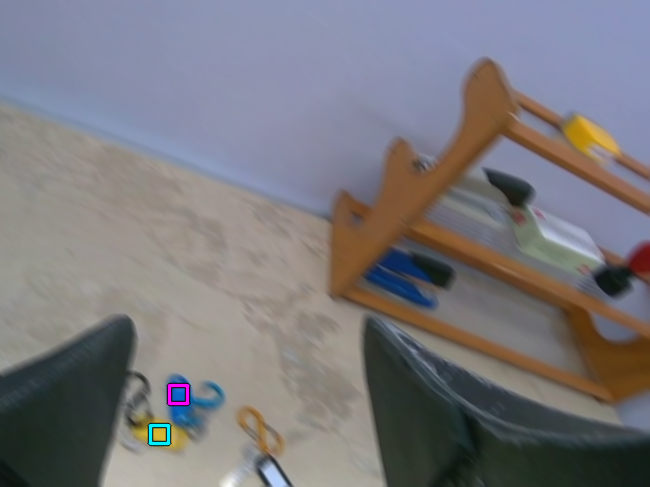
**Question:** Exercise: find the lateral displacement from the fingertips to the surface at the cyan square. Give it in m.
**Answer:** 0.089 left

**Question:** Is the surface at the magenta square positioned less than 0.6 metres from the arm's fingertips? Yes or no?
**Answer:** Yes

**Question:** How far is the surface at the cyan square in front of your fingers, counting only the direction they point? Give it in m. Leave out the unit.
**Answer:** 0.070

